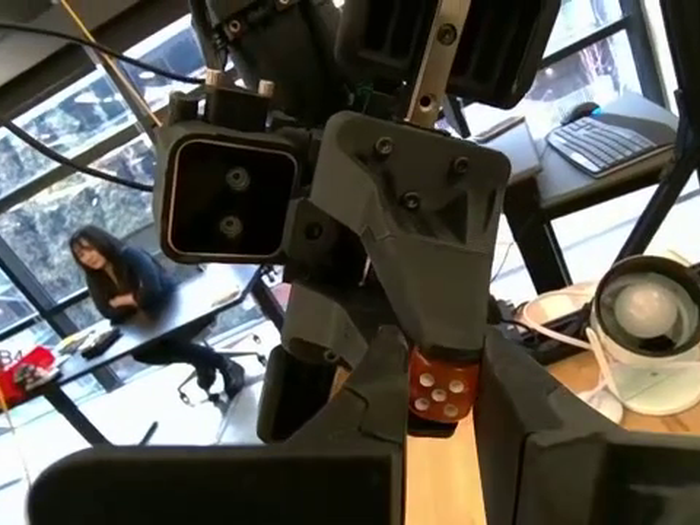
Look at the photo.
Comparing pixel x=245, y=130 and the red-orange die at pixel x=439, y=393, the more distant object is pixel x=245, y=130.
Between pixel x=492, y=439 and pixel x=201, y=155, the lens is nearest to pixel x=492, y=439.
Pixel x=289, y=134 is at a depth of 15.4 centimetres.
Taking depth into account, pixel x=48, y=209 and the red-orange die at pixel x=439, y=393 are 363.0 centimetres apart.
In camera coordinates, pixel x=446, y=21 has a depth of 12.2 centimetres.
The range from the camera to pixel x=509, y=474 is 5.9 centimetres.
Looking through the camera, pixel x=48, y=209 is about 313.3 centimetres away.
